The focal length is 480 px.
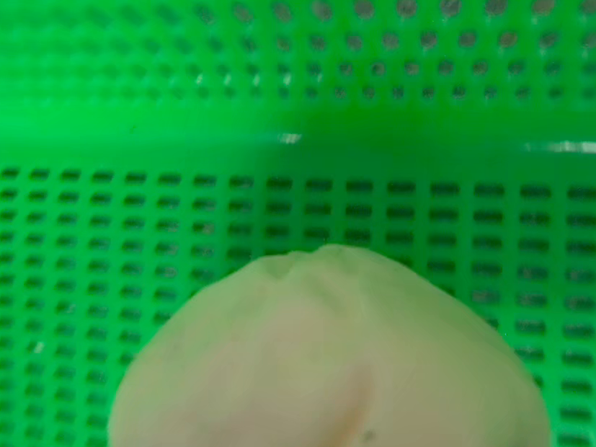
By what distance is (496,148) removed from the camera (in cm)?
12.4

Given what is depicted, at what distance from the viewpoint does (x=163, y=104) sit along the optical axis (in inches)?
5.40

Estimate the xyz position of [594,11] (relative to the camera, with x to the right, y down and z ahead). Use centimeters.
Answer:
(5.1, -3.4, 7.7)

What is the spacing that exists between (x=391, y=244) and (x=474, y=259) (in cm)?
2.3

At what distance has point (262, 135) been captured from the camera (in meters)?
0.14

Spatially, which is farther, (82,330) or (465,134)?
(82,330)

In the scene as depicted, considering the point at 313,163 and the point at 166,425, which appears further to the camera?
the point at 313,163

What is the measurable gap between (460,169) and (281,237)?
2.14 inches

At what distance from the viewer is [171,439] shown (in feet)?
0.24

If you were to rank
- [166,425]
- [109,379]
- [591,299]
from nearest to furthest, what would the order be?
[166,425] → [591,299] → [109,379]

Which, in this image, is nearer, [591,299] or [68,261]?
[591,299]

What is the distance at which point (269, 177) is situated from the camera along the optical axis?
0.469 feet

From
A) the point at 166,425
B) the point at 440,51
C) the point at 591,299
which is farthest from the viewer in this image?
the point at 591,299

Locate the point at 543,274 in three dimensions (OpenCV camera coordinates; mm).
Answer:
(66, 13, 124)

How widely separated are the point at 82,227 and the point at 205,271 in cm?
4.3

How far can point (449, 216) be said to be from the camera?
13.1 centimetres

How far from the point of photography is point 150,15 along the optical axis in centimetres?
9.5

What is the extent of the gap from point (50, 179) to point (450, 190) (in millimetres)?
126

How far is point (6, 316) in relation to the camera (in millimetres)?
174

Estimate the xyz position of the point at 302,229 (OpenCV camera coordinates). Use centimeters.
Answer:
(0.2, 0.1, 14.1)

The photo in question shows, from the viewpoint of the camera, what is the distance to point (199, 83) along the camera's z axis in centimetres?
12.4

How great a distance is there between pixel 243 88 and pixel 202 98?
0.01 meters
